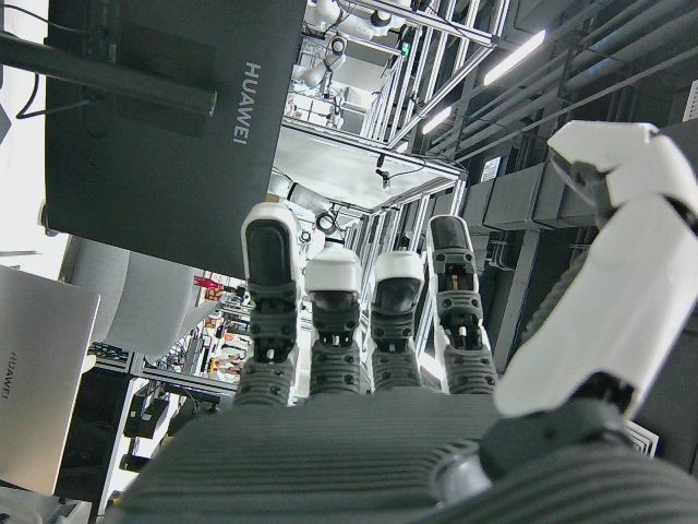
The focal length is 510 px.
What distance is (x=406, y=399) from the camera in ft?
0.41

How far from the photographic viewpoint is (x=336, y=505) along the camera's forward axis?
0.10 metres

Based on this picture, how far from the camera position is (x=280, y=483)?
3.82 inches

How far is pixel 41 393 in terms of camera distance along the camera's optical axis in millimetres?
754

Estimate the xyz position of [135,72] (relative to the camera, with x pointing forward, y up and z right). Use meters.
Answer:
(0.589, 0.225, -0.251)

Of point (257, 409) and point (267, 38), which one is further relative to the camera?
point (267, 38)

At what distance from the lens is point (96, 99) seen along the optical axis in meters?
0.68

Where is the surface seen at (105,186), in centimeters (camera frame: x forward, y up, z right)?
(73.2, 11.5, -35.5)

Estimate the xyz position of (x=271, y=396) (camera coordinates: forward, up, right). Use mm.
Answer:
(166, -43, -26)

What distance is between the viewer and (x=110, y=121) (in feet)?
2.26

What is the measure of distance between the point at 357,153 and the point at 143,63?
167.9 cm

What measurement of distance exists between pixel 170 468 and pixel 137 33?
2.240 ft

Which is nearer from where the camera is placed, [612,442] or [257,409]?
[612,442]

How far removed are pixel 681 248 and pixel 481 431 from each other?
0.06 meters

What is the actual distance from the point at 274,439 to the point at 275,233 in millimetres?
82

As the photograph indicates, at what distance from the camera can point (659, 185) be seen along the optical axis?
112 millimetres

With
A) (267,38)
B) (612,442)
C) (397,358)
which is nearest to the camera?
(612,442)

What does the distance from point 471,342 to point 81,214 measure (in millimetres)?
730

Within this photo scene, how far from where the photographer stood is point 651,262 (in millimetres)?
101

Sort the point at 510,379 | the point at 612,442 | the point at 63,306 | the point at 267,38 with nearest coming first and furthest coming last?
the point at 612,442 < the point at 510,379 < the point at 267,38 < the point at 63,306

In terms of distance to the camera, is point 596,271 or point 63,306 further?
point 63,306

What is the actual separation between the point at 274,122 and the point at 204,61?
0.378ft

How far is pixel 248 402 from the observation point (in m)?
0.17
